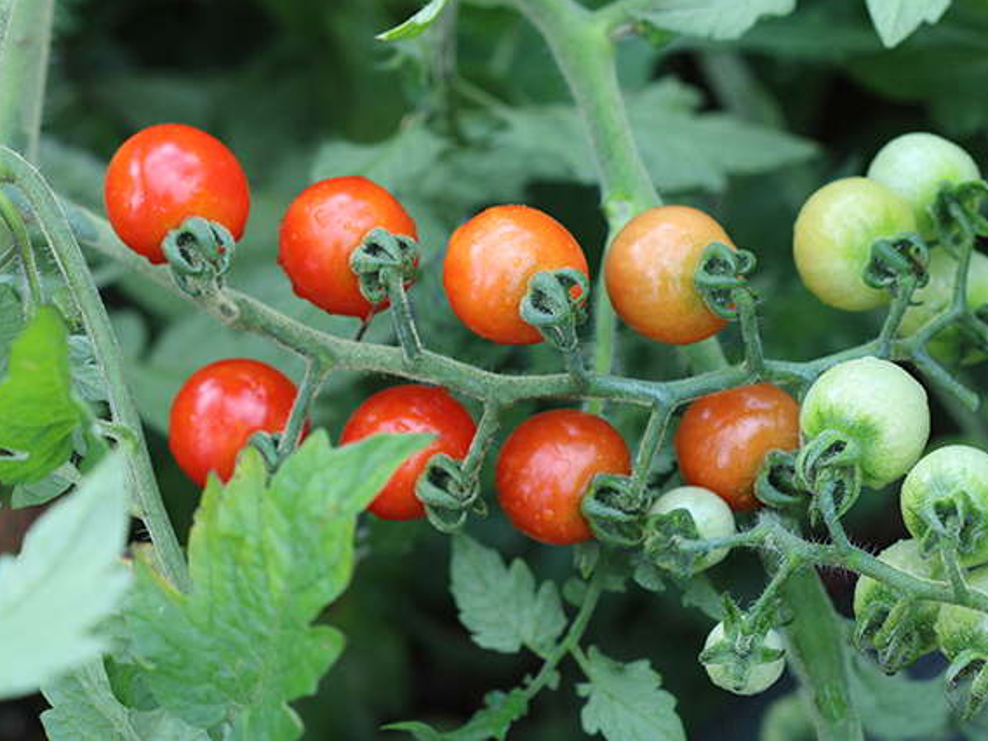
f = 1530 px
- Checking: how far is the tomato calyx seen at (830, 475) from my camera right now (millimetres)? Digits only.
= 237
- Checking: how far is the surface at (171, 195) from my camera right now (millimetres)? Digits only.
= 254
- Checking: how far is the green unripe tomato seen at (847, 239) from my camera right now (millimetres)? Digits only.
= 264
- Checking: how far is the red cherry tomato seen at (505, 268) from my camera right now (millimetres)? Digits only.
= 252
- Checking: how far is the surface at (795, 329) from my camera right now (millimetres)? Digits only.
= 359
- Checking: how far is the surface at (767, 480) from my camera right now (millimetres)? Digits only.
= 255
